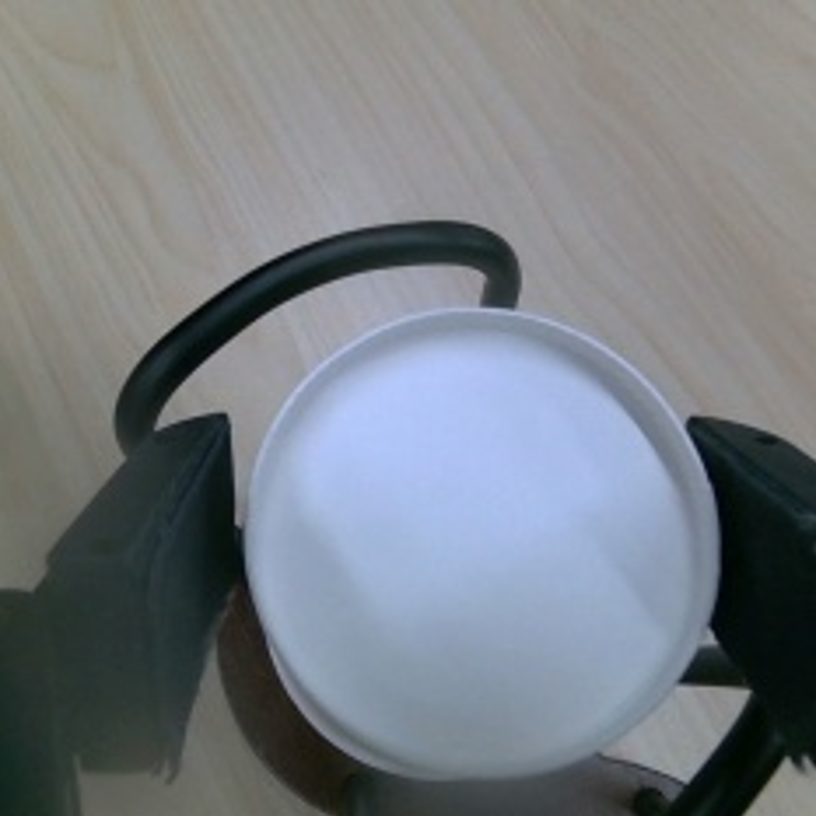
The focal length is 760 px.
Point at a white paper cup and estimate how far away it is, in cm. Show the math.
Location: (485, 523)
Edges: (246, 542), (716, 542)
Size in pixels = 716 - 246 = 470 px
True size ≈ 5.0 cm
Distance = focal length × true size / size in pixels = 760 × 5.0 / 470 = 8.1 cm
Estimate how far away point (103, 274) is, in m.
0.255
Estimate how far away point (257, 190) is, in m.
0.265
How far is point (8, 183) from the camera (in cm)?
26.6
